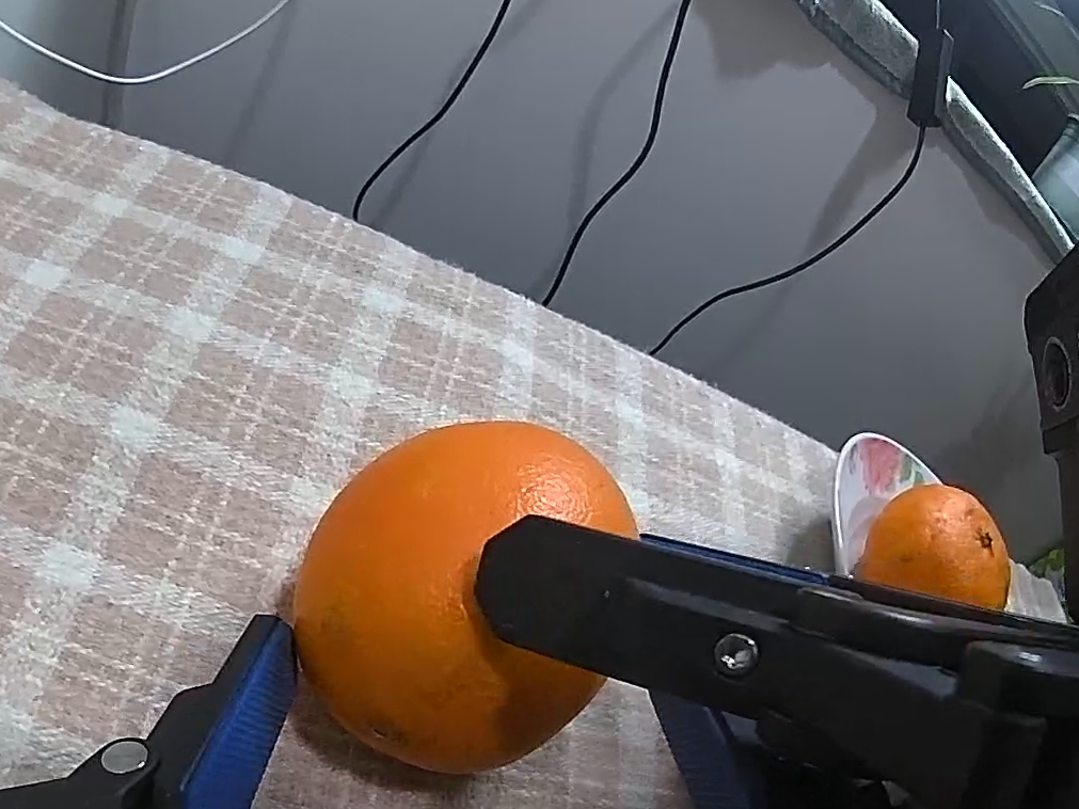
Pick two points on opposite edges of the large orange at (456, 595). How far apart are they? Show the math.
Actual size ≈ 6.3 cm
Edge pixels: (418, 765), (497, 422)
Size in the image = √((497 − 418)² + (765 − 422)²) = 352 px
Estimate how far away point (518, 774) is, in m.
0.140
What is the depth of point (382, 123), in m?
0.368
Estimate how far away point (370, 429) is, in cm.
17.6
